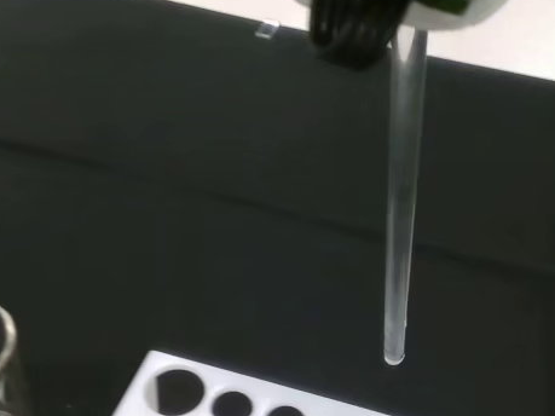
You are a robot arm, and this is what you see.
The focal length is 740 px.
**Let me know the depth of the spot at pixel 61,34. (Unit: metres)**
I'd estimate 0.847 m.

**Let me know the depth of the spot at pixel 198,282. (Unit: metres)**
I'd estimate 0.566 m.

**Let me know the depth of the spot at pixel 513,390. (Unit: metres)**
I'd estimate 0.505 m.

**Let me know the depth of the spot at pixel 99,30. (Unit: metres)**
I'd estimate 0.859 m.

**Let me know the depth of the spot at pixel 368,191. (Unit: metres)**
I'd estimate 0.663 m.

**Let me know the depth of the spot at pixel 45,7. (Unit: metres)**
I'd estimate 0.894 m.

